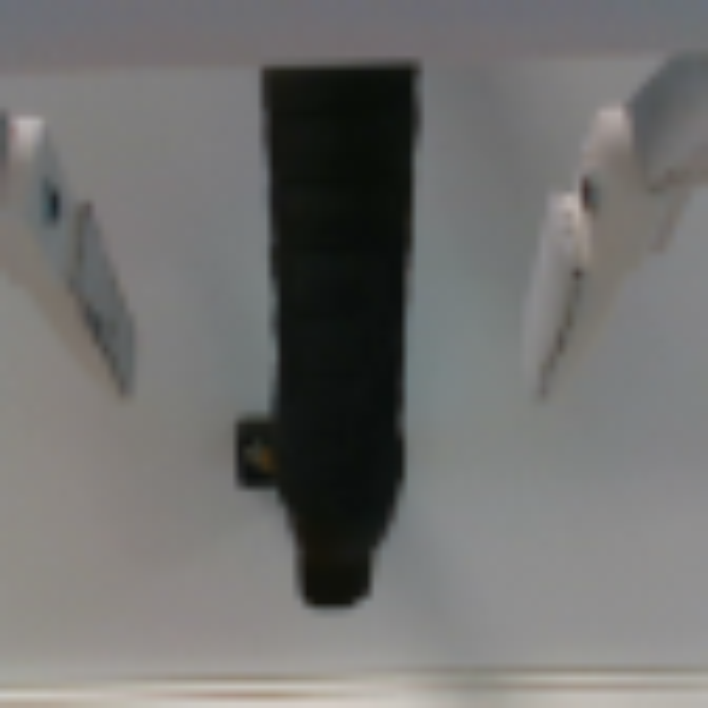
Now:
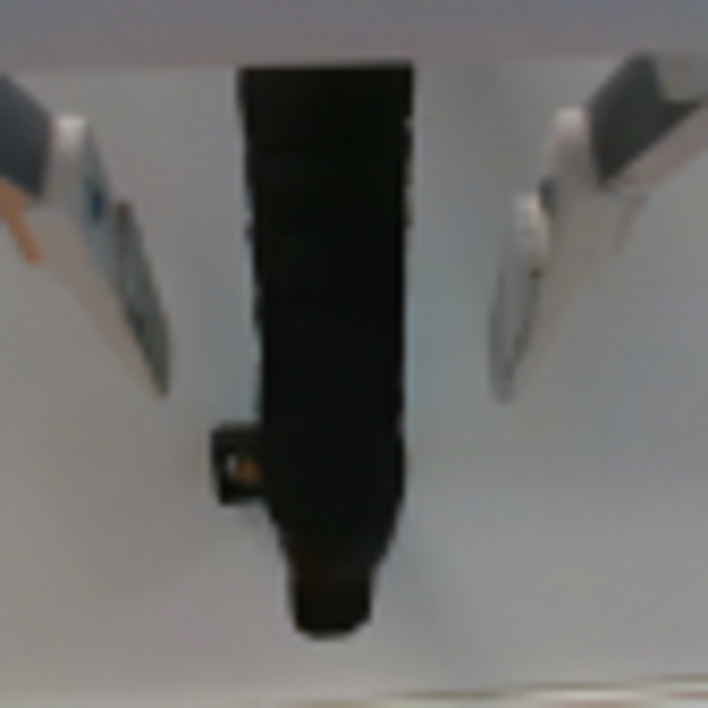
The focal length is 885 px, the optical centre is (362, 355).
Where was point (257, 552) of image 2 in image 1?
[270, 534]
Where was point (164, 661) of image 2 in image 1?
[185, 631]
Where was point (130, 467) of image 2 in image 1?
[156, 455]
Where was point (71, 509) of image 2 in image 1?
[103, 492]
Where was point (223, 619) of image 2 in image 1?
[238, 594]
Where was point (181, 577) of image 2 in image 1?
[201, 555]
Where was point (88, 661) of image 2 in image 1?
[116, 629]
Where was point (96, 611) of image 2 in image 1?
[124, 584]
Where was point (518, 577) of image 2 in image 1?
[511, 563]
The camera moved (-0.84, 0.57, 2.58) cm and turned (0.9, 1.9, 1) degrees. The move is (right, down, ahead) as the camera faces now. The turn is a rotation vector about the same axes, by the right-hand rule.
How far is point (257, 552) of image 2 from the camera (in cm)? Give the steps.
In image 1: (270, 534)
Lens distortion: small
With the camera's turn undone = (270, 534) rotated by (-0.9, -1.9, -1) degrees = (243, 551)
Parallax in x = 243 − 257 = -14 px
Pixels from centre = 243 − 362 = -119 px
Depth = (focal length × move right − pixels from centre × move ahead) / parallax = (885 × (-0.84) − (-119) × 2.58) / (-14) = (-743.4 − (-307.02)) / (-14) = -436.38 / (-14) = 31.2 cm
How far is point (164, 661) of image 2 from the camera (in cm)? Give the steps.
In image 1: (185, 631)
Lens distortion: small
With the camera's turn undone = (185, 631) rotated by (-0.9, -1.9, -1) degrees = (158, 652)
Parallax in y = 652 − 661 = -9 px, too small to triangulate
Estimated depth ≈ 31.8 cm
